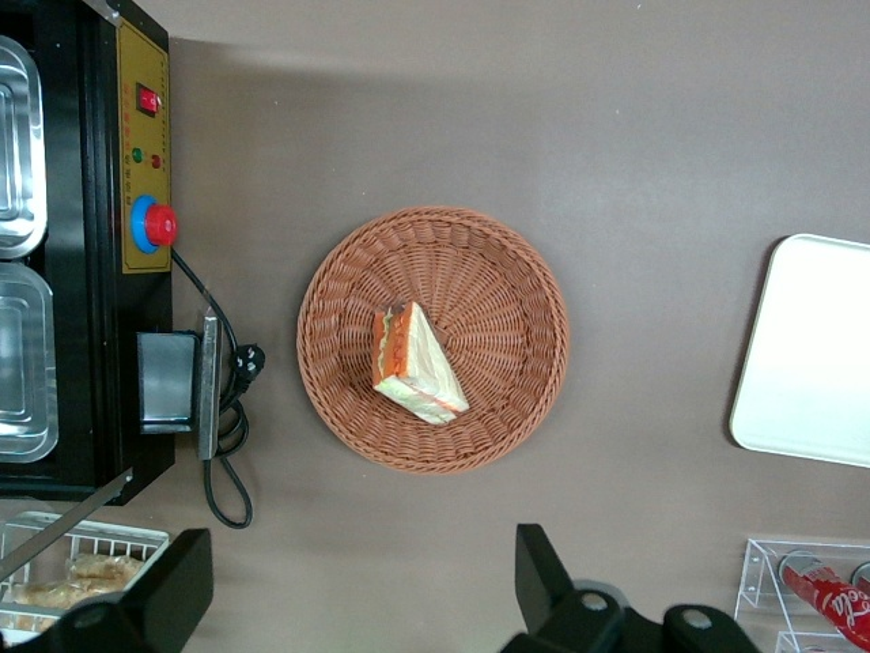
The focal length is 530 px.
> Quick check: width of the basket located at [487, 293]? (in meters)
The basket located at [487, 293] has a width of 0.292 m.
